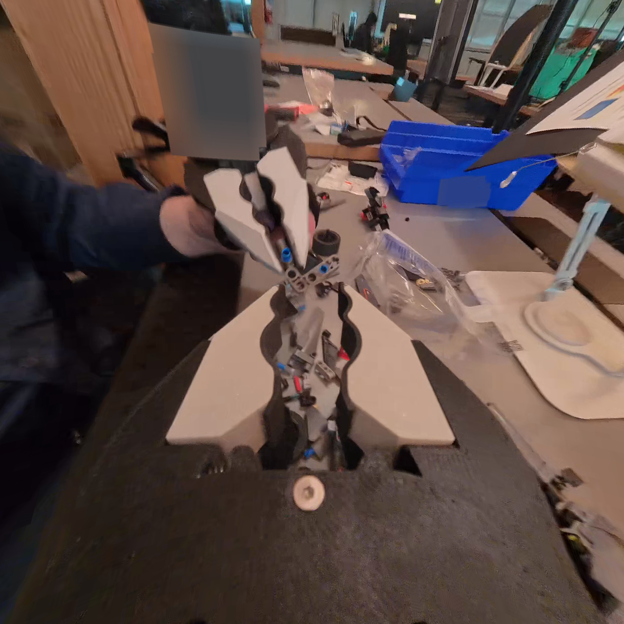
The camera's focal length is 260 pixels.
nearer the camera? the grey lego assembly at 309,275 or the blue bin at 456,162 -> grey lego assembly
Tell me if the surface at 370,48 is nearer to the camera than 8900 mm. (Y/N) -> Y.
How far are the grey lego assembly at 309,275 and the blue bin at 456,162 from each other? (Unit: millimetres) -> 501
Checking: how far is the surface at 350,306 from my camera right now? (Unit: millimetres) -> 112
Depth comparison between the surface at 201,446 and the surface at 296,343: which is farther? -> surface at 296,343
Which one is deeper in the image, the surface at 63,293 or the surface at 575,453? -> surface at 63,293
